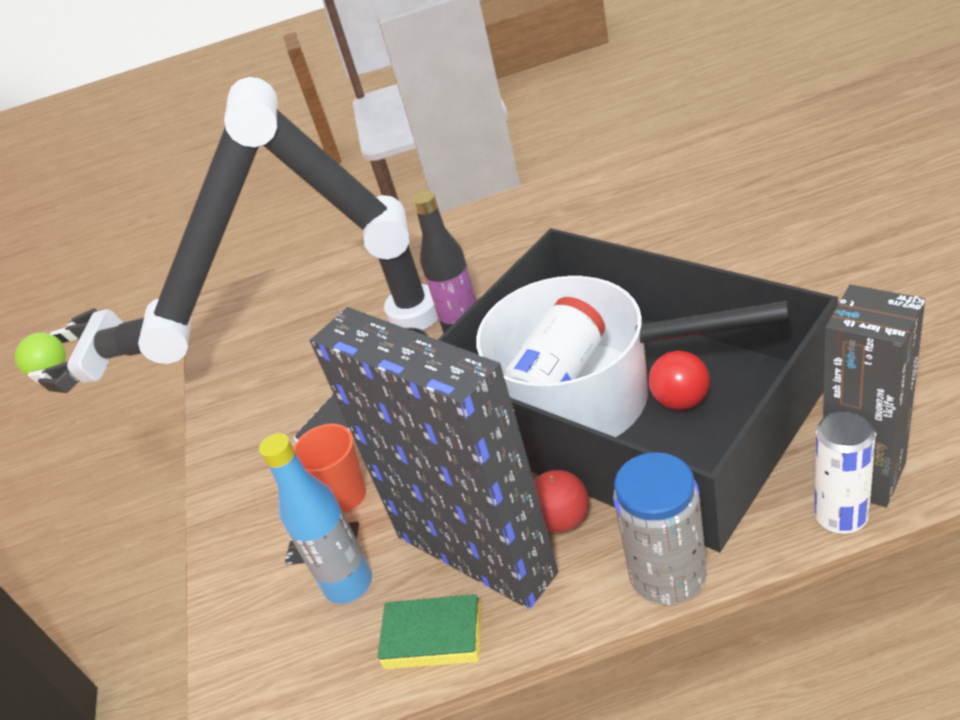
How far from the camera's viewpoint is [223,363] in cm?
142.0

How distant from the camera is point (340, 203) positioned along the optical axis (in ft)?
4.053

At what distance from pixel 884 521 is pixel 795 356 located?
0.631 ft

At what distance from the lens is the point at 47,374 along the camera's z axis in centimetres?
130.4

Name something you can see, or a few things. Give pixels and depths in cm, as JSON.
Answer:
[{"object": "jar", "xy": [559, 344], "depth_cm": 110.3}]

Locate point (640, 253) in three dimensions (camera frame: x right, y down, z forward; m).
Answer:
(0.206, -0.137, 1.197)

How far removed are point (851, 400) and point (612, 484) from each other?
0.265 meters

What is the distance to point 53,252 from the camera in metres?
3.649

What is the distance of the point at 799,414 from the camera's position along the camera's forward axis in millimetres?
1062

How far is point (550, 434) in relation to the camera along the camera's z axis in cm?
103.7

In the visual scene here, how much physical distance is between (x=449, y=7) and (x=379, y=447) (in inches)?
56.66

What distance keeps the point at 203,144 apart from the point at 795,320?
3498 mm

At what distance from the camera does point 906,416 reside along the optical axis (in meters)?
0.934

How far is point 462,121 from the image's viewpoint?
2.262m

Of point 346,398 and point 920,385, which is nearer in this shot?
point 346,398

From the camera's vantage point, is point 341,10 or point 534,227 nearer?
point 534,227

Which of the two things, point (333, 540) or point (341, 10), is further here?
point (341, 10)

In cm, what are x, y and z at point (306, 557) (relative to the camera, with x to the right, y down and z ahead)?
(-18.4, 21.0, 98.8)
